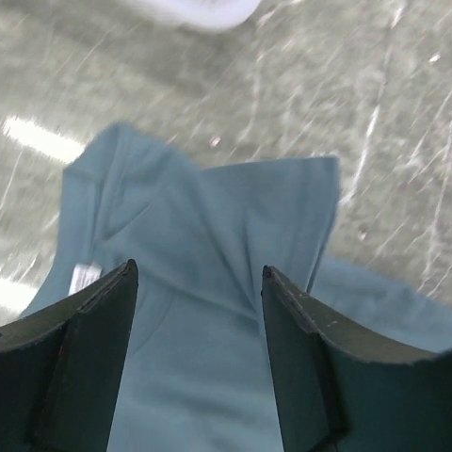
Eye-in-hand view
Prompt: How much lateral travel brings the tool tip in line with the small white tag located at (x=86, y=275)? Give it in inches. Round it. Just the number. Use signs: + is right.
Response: -4

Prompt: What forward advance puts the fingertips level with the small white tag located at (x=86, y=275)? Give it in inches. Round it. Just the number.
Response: 3

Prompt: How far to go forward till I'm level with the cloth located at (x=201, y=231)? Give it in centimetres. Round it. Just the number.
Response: 12

